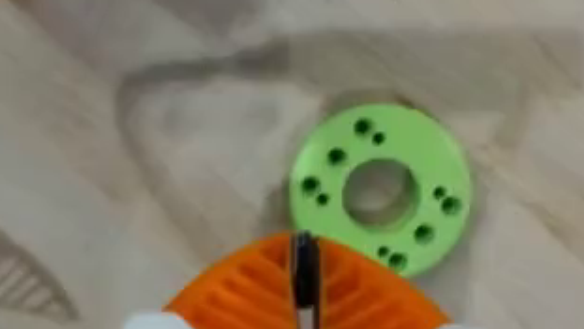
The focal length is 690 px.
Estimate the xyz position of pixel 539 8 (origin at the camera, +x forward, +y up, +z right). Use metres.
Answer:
(0.339, 0.075, 0.120)

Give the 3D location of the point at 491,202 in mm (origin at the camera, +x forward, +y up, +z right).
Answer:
(352, -20, 102)

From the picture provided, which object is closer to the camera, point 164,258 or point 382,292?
point 382,292

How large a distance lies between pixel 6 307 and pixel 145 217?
0.090 meters

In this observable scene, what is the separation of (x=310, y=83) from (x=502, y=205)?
0.117 m

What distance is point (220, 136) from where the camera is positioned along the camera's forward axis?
0.346m

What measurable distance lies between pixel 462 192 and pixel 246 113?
113mm

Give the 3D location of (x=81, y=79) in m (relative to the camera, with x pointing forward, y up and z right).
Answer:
(0.341, 0.041, -0.103)

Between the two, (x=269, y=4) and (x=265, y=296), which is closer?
(x=265, y=296)

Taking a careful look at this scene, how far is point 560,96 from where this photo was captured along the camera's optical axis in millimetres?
345

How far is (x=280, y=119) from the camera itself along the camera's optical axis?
0.345 meters

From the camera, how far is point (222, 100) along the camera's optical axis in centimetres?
34.3

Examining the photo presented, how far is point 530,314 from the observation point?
361 millimetres

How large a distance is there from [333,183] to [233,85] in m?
0.069

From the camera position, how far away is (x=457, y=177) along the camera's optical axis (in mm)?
330

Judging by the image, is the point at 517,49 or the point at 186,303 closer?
the point at 186,303

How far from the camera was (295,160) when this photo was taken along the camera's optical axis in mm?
330

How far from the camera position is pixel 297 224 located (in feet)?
1.092

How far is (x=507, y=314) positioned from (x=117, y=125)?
0.741 feet

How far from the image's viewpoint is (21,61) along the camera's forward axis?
34.0 cm

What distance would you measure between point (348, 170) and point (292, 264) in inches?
6.08
